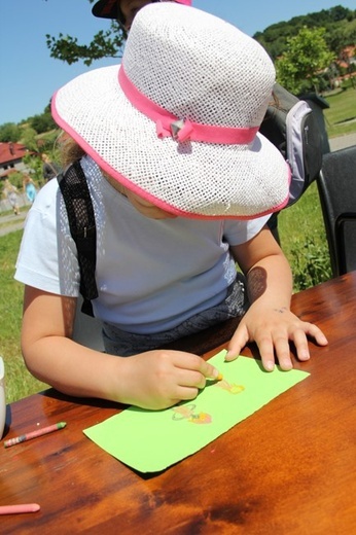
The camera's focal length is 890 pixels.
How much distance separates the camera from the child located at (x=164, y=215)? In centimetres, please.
~102.1 centimetres
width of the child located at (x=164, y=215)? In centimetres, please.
~27.4 centimetres
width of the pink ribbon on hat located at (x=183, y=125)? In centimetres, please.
~2.3 centimetres
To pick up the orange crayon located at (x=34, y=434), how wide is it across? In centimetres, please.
~0.7 centimetres
